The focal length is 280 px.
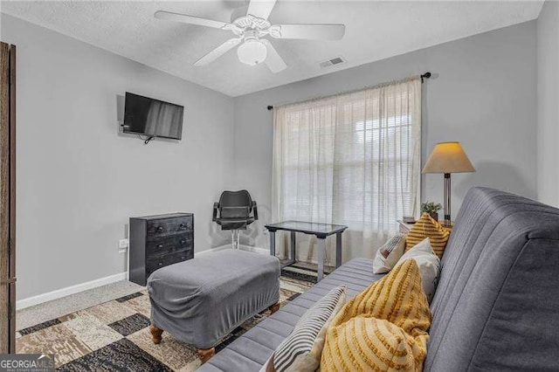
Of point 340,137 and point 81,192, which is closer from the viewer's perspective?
point 81,192

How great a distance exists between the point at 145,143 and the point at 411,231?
3074 millimetres

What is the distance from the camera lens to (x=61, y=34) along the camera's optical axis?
8.80 feet

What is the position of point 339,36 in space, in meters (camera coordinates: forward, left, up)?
(2.10, -0.45, 1.13)

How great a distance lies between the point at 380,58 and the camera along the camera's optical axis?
322cm

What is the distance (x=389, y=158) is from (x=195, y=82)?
2830mm

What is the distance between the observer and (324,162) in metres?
3.67

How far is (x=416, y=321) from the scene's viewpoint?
30.0 inches

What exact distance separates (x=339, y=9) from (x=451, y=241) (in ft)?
6.49

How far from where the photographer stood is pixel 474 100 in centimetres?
276

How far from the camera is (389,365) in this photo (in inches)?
22.1

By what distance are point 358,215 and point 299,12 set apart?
2.26 metres

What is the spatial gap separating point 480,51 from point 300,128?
2100 mm

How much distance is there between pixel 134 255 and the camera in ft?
10.4

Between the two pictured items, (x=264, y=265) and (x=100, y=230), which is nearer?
(x=264, y=265)

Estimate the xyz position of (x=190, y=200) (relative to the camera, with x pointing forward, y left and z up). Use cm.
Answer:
(396, 126, -20)

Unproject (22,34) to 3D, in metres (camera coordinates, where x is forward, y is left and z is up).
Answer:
(2.44, 2.26, 1.33)

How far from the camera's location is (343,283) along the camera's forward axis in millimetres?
1857

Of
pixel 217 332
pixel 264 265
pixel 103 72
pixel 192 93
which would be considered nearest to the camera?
pixel 217 332

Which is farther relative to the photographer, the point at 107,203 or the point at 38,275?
the point at 107,203

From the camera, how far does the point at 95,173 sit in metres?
2.95

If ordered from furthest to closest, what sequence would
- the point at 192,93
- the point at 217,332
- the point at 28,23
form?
1. the point at 192,93
2. the point at 28,23
3. the point at 217,332

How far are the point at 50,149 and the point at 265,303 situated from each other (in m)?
2.44
